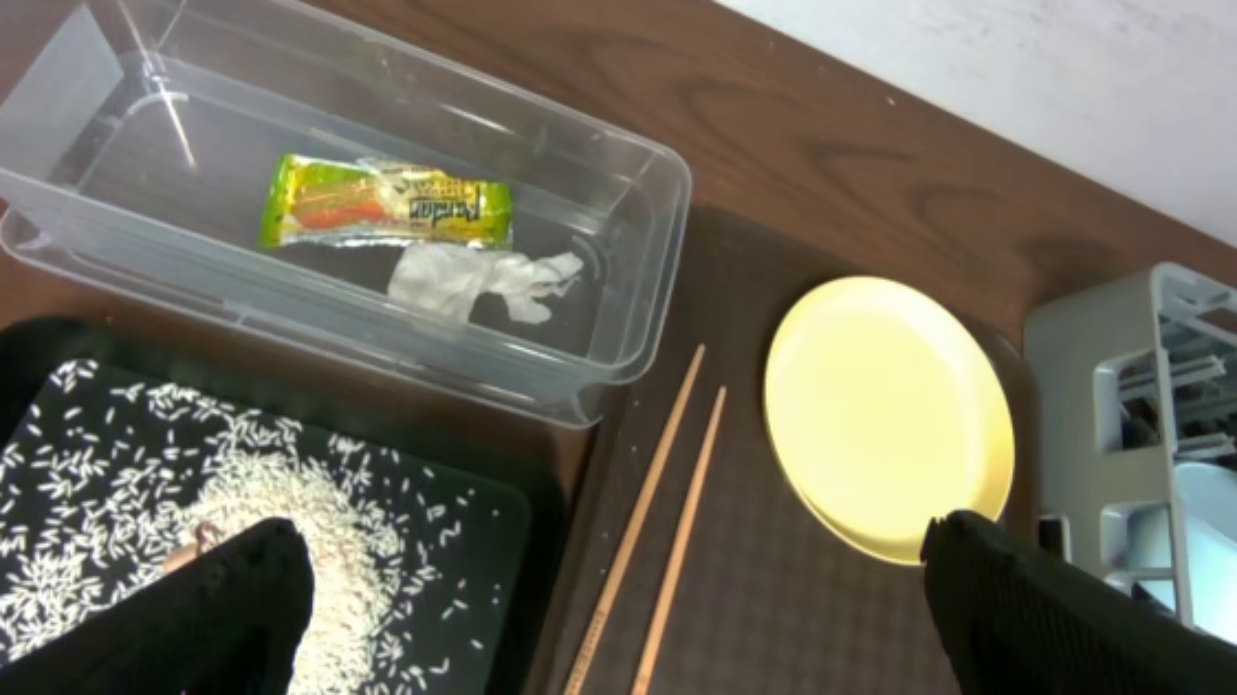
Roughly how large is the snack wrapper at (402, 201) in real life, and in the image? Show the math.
True size: about 13.1 cm
Opposite edges: (269, 200), (509, 202)
Size in pixels = sqrt((509 - 269)^2 + (202 - 200)^2) = 240 px
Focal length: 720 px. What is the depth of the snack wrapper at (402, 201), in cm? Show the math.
Distance = focal length * true size / size in pixels = 720 * 13.1 / 240 = 39.3 cm
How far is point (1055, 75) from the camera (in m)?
0.552
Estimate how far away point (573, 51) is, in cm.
51.5
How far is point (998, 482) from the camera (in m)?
0.465
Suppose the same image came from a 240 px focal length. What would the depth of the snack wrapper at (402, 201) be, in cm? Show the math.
Distance = focal length * true size / size in pixels = 240 * 13.1 / 240 = 13.1 cm
